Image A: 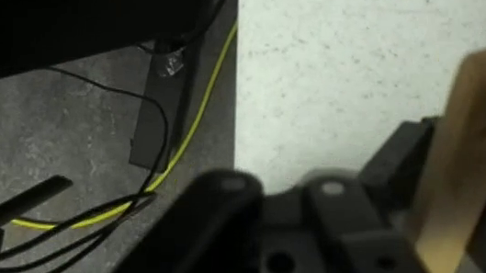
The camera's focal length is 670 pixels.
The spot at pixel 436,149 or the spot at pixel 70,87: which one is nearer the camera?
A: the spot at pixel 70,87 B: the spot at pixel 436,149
B
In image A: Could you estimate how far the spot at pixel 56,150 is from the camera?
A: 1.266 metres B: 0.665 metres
A
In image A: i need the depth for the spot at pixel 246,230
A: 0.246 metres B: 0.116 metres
B
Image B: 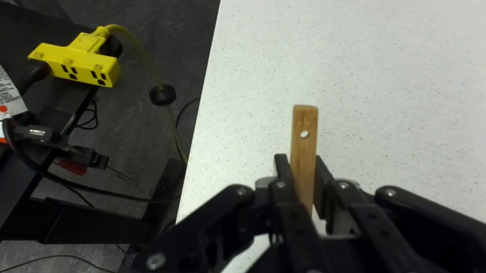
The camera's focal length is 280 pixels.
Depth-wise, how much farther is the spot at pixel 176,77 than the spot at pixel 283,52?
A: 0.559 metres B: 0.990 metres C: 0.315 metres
B
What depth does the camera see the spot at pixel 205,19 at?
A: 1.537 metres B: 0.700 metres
A
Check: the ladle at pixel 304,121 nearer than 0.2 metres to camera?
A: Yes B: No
A
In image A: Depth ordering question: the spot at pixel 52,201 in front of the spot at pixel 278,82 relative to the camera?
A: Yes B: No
B
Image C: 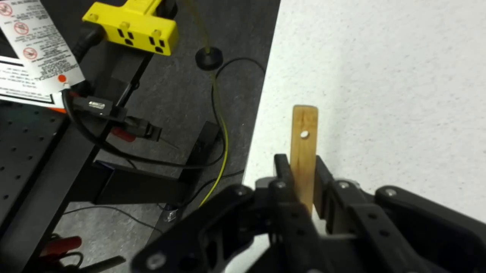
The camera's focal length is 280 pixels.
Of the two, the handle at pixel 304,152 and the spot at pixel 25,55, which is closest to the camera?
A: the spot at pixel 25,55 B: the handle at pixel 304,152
B
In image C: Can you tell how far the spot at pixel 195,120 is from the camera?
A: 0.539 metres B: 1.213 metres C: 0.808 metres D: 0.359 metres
B
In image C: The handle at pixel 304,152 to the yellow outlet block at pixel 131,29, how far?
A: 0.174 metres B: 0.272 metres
B
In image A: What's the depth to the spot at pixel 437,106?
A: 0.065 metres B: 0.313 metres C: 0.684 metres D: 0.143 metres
B
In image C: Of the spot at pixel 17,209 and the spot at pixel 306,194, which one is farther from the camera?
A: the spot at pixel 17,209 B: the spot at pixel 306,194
A
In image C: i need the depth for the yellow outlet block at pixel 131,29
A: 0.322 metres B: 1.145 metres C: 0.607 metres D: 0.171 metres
A
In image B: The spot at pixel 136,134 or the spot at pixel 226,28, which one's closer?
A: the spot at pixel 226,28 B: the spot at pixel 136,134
A
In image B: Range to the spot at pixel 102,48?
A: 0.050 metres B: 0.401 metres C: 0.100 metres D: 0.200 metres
B
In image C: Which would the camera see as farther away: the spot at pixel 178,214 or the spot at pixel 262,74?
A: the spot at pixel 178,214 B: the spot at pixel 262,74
B
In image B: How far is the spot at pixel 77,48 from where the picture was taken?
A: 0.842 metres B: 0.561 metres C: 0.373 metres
C
